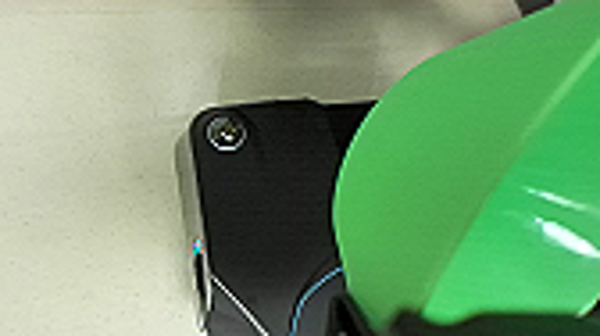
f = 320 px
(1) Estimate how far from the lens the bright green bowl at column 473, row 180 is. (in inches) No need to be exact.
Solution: Roughly 4 inches.
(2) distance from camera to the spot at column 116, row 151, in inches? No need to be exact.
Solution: 29 inches.
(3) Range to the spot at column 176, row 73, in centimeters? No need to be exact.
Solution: Estimated at 80 centimeters.
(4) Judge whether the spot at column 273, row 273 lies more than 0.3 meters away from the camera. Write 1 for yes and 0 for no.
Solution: 1
